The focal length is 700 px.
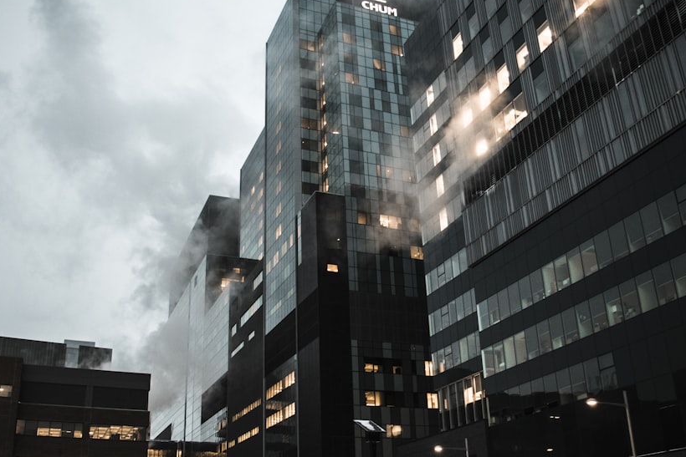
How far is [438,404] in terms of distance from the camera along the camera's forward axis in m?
68.0

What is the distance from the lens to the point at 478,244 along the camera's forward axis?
60422 millimetres

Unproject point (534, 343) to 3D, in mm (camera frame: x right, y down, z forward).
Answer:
(14146, 8544, 51827)

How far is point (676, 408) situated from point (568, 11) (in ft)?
95.3

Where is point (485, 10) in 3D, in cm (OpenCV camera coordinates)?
(1285, -1964, 6357)

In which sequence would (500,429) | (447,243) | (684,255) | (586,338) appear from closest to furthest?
1. (684,255)
2. (586,338)
3. (500,429)
4. (447,243)

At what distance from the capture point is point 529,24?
5648cm

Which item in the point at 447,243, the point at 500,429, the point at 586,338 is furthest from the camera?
the point at 447,243

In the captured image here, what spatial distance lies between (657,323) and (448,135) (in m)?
33.9

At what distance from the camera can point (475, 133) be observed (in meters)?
64.0

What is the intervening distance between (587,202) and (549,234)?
15.1ft

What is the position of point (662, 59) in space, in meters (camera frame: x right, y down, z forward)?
(19.12, -10.09, 42.30)

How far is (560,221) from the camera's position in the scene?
165 ft

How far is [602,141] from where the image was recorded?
46.4 m

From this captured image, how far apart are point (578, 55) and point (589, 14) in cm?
281

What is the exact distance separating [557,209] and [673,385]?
612 inches

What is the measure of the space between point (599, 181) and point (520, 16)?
18.4 m

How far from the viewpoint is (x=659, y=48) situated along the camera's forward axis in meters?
42.7

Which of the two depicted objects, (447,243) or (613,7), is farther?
(447,243)

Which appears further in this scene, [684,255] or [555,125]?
[555,125]

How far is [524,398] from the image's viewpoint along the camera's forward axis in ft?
172

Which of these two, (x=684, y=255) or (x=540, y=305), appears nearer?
(x=684, y=255)

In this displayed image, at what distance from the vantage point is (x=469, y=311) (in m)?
65.6
